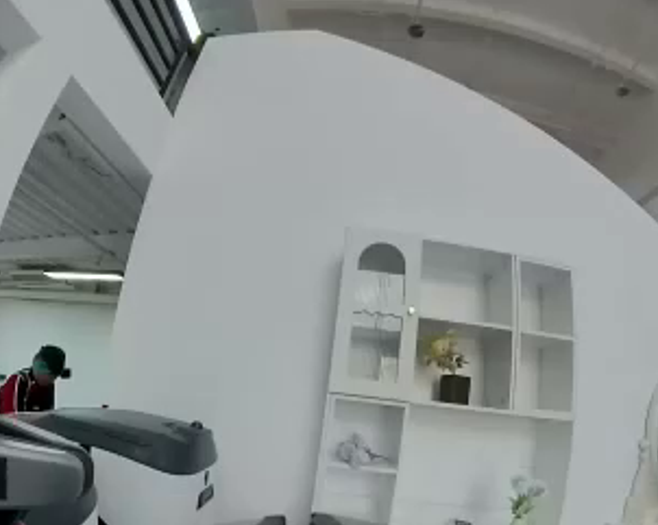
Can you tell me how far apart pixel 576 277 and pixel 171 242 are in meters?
1.946

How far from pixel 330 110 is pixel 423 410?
1.735 meters

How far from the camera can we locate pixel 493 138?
1.922m

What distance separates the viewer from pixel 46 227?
296.4cm

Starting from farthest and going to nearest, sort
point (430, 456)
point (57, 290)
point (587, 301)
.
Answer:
point (57, 290) → point (587, 301) → point (430, 456)

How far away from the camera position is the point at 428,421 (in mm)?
1294

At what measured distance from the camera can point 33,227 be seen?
2.974 metres

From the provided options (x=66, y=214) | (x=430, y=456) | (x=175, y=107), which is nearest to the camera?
(x=430, y=456)

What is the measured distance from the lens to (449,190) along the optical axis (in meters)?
1.747

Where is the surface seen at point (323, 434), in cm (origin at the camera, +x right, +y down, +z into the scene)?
(-1.2, 60.6, 105.9)

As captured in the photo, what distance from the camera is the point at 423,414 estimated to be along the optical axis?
130.7cm

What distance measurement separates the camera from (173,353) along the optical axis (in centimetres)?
141.8

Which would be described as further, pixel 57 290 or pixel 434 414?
pixel 57 290

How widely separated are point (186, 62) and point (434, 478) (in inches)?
123.40

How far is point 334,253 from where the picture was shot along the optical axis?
1.595 metres

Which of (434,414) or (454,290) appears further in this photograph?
(454,290)

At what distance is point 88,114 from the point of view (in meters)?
1.396

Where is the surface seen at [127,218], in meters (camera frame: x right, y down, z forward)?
(-1.815, -0.480, 2.779)

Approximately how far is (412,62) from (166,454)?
2.641 meters

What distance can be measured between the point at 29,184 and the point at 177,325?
2.161 meters

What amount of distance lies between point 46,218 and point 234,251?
2690 millimetres

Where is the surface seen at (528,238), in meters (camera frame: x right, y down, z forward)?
(1.029, -0.165, 1.641)

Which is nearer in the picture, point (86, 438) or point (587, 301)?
point (86, 438)
